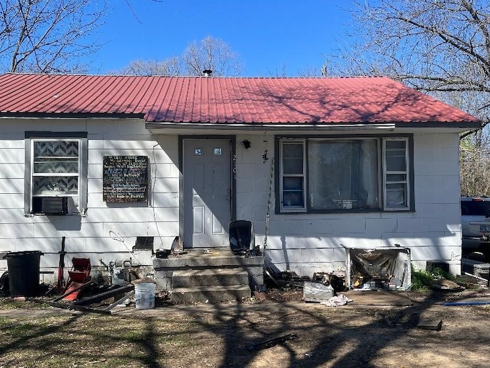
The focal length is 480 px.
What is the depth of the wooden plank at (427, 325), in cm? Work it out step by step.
Opposite edges: (416, 325), (442, 325)
Physical span ~ 33.2 cm
Span in the image = 442 - 416 = 26 px
Distance from the camera = focal length * physical span / span in the image = 480 * 33.2 / 26 = 612.9 cm
